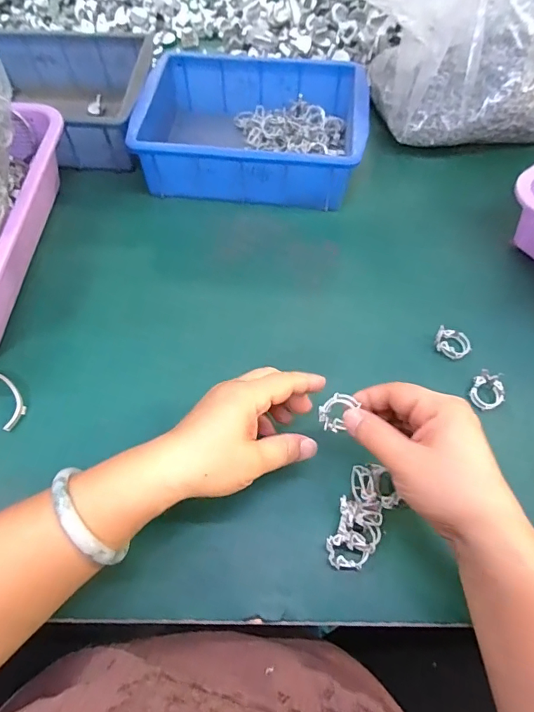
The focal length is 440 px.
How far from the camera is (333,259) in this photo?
0.460 metres

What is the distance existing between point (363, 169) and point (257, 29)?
282 millimetres

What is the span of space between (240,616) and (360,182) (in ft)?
1.490

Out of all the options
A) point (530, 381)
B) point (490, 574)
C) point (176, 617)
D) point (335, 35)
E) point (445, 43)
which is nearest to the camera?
point (490, 574)

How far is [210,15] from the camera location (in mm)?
665

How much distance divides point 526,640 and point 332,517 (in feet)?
0.441

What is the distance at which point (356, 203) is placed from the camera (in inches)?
19.62

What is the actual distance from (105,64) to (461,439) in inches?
24.12

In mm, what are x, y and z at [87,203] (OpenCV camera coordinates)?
(-202, -171, 486)

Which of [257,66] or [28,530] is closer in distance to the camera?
[28,530]

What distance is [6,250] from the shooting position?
36.1 cm

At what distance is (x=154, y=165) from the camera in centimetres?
45.6

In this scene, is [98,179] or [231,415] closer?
[231,415]

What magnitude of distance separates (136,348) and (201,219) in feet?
0.554

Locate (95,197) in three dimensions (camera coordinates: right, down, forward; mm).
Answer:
(-194, -180, 492)

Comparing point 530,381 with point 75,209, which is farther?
point 75,209

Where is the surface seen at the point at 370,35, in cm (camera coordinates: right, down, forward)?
(13.4, -41.7, 57.4)

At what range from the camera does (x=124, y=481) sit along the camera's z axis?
0.880 ft

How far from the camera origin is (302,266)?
1.479ft

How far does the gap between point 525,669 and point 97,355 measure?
1.225 ft

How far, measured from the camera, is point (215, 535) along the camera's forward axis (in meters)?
0.329

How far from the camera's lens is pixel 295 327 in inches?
16.53

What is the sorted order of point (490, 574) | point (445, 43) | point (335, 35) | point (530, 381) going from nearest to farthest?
point (490, 574) → point (530, 381) → point (445, 43) → point (335, 35)
